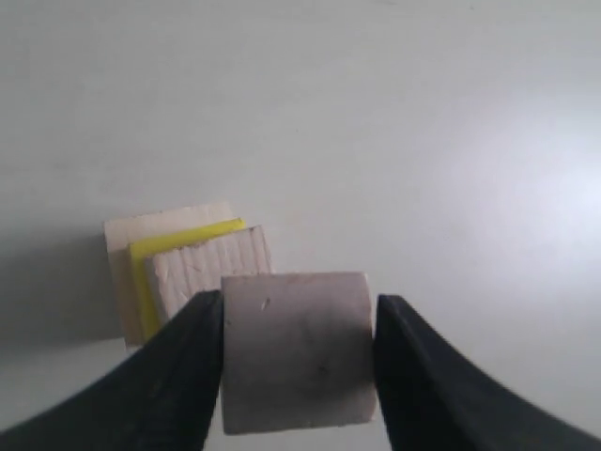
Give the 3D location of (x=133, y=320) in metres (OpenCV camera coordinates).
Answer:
(-0.100, 0.070, 0.282)

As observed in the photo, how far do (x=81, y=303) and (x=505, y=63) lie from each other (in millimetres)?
515

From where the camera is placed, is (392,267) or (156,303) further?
(392,267)

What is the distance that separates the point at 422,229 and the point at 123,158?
0.956ft

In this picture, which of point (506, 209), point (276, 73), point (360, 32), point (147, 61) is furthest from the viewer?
point (506, 209)

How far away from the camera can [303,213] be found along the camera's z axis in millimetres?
424

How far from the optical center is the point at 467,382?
77 mm

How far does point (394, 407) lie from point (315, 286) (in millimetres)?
49

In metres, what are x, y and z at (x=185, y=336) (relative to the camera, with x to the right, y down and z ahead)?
(-0.022, 0.026, 0.090)

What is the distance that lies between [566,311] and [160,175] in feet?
1.535

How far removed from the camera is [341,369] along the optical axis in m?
0.081

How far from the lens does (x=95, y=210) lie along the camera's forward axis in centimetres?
35.8

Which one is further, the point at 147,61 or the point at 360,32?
the point at 360,32

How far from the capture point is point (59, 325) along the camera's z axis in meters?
0.337

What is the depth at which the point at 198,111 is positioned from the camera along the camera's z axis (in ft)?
1.314

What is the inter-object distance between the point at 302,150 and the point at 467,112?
209 millimetres

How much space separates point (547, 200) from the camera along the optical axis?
0.546 meters

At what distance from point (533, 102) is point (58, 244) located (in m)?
0.530

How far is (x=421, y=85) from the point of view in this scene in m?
0.499

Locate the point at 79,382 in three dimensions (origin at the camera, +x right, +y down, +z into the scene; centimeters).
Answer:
(-15.8, 12.8, 33.7)

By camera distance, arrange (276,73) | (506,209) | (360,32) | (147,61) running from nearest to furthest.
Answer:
1. (147,61)
2. (276,73)
3. (360,32)
4. (506,209)

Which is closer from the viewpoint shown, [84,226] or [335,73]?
[84,226]

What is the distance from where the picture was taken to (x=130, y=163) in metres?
0.372
